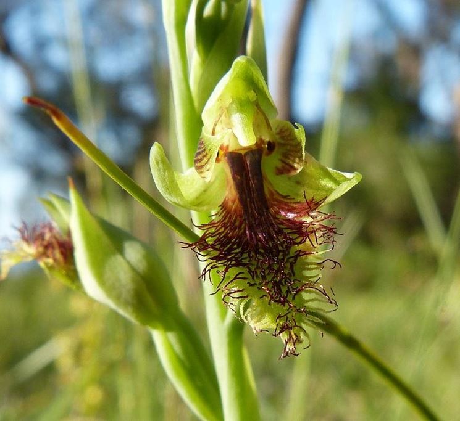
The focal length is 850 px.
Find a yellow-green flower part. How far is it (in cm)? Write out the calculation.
Position in the image: (259, 207)
Opposite edges: (225, 76), (296, 352)
Span in the image = √((296 − 225)² + (352 − 76)²) = 285 px
Physical span ≈ 2.4 cm
Depth = focal length × physical span ÷ span in the image = 850 × 2.4 ÷ 285 = 7.2 cm
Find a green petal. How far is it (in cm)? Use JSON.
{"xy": [313, 182], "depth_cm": 7.3}
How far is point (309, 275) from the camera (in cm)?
7.0
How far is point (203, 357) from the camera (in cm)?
8.0
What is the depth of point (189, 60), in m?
0.078
